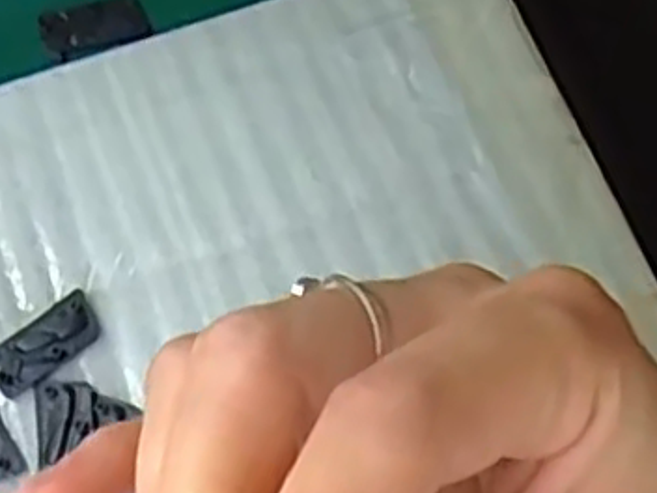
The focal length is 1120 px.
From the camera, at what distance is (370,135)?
0.348m

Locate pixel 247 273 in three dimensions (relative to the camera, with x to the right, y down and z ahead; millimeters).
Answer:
(-24, 8, 329)

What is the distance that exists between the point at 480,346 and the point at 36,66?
261 millimetres

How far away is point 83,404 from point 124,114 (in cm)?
9.4

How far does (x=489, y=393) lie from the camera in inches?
5.24

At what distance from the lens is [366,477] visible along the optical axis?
122 mm

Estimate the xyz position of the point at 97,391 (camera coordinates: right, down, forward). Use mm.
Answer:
(-65, 41, 314)

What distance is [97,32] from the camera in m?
0.366

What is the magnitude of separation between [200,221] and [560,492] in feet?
0.668

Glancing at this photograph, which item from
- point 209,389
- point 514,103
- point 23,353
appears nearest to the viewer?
point 209,389

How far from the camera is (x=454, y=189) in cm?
33.9

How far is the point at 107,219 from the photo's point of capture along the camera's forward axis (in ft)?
1.098

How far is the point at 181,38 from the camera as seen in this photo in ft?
1.187

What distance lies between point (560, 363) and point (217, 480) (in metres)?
0.046

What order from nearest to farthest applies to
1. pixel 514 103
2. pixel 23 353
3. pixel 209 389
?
1. pixel 209 389
2. pixel 23 353
3. pixel 514 103

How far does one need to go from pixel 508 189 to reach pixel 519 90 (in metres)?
0.035

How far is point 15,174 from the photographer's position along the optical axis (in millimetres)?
342

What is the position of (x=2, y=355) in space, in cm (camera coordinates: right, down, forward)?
(-9.3, 3.1, 31.8)

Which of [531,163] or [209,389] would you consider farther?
[531,163]

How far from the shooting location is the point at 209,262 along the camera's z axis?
1.086 feet

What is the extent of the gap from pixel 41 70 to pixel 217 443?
255 millimetres

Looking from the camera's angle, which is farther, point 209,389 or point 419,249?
point 419,249
